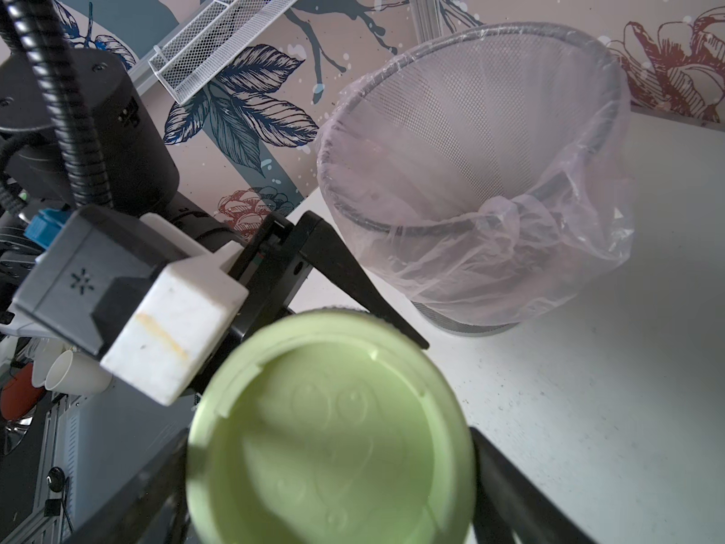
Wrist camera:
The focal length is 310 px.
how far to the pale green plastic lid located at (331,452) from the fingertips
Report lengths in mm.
3 millimeters
